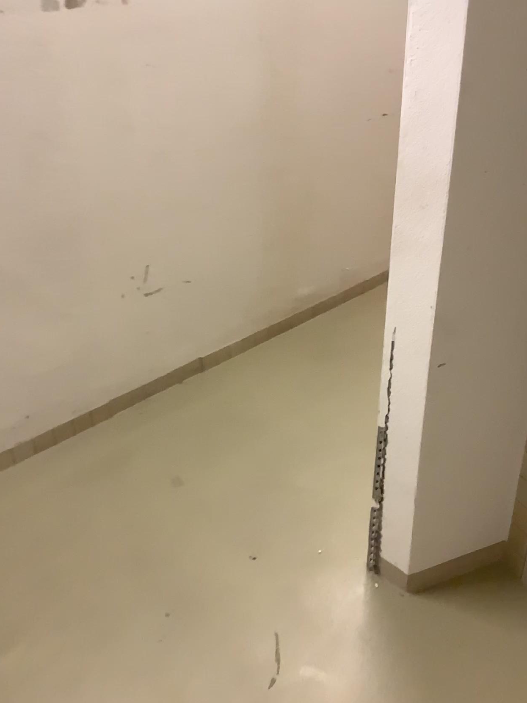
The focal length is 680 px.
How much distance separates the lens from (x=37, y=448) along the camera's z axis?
7.53 ft

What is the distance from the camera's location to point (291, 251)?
116 inches

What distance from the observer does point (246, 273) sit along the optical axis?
2.80m

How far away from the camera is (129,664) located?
1582 millimetres

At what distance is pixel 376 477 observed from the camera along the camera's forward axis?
168cm

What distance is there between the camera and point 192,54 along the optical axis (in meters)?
2.23

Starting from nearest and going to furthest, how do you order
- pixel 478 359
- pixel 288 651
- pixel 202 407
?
pixel 478 359
pixel 288 651
pixel 202 407

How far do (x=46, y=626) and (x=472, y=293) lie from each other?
129 centimetres

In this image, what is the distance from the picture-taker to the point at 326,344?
9.63 ft

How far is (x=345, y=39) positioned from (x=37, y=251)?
60.0 inches

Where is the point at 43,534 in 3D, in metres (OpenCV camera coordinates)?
(-0.64, 0.53, 1.96)

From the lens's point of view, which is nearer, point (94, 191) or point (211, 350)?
point (94, 191)

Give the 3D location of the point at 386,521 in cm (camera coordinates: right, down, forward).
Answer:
(31, 42, 169)

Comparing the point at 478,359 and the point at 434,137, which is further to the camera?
the point at 478,359

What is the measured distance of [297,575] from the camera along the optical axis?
5.90 ft

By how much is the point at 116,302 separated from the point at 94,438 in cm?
48

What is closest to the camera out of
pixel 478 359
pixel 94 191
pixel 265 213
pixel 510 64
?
pixel 510 64

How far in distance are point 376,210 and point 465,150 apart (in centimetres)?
215

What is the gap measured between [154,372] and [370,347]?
930mm

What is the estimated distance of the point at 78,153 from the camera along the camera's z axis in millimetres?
2049

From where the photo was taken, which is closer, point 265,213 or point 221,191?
point 221,191

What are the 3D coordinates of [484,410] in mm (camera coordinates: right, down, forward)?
(503, 134, 1550)

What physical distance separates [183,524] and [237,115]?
145cm
